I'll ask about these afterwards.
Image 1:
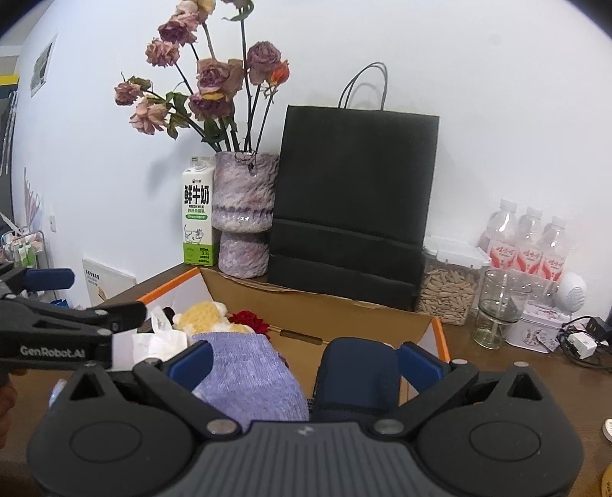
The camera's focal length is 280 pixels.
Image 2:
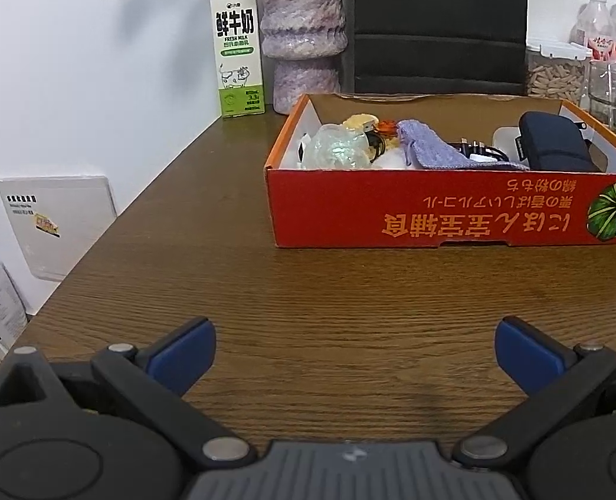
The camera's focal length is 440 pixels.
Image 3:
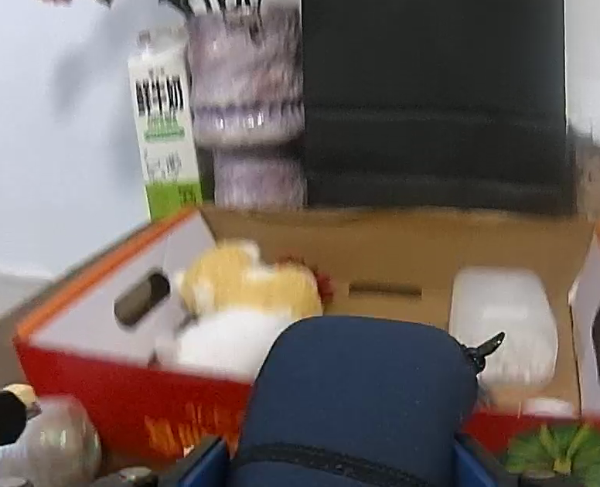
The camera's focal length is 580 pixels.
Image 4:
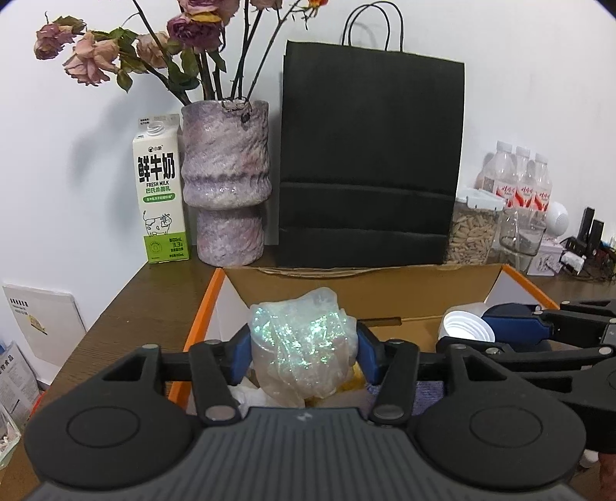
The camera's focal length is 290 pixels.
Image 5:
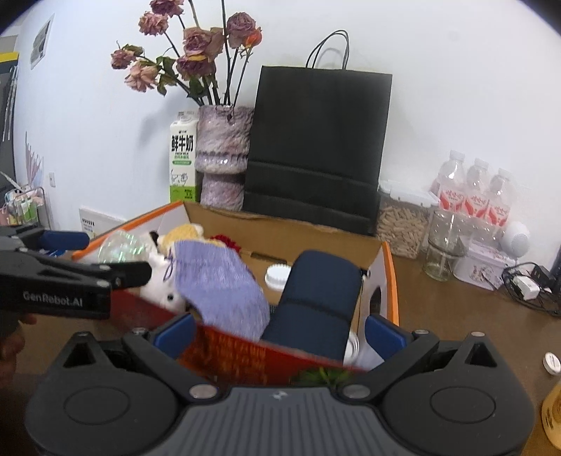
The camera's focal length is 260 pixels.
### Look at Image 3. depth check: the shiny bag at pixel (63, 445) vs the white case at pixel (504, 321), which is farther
white case

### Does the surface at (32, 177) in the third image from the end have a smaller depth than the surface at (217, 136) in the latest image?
Nope

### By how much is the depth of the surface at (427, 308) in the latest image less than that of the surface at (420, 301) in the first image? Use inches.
4.9

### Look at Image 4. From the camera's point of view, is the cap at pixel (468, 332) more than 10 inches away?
Nope

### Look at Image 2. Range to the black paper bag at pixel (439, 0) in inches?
21.2

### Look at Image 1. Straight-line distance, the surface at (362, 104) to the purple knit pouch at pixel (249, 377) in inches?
20.0

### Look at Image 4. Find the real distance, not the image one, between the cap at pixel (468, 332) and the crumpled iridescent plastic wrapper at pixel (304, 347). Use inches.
4.7

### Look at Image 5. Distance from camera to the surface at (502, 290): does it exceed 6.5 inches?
Yep

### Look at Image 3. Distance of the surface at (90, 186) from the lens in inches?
35.1

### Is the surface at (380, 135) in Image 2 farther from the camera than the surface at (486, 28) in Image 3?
Nope

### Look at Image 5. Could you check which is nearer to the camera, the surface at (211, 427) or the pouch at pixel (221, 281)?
surface at (211, 427)

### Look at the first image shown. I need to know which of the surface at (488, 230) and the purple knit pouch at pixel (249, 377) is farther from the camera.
surface at (488, 230)

